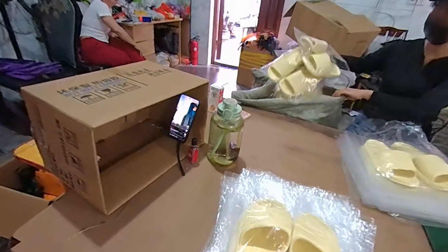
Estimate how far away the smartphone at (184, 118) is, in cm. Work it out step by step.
Opposite edges: (190, 97), (175, 139)
Actual size across the line of sight ≈ 15.8 cm
Apparent size = √((190 − 175)² + (139 − 97)²) = 45 px
Focal length ≈ 230 px
Distance = focal length × actual size ÷ apparent size = 230 × 15.8 ÷ 45 = 80.8 cm
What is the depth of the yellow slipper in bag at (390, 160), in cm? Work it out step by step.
Opposite edges: (362, 148), (416, 171)
Actual size across the line of sight ≈ 21.1 cm
Apparent size = √((416 − 362)² + (171 − 148)²) = 59 px
Distance = focal length × actual size ÷ apparent size = 230 × 21.1 ÷ 59 = 82.3 cm
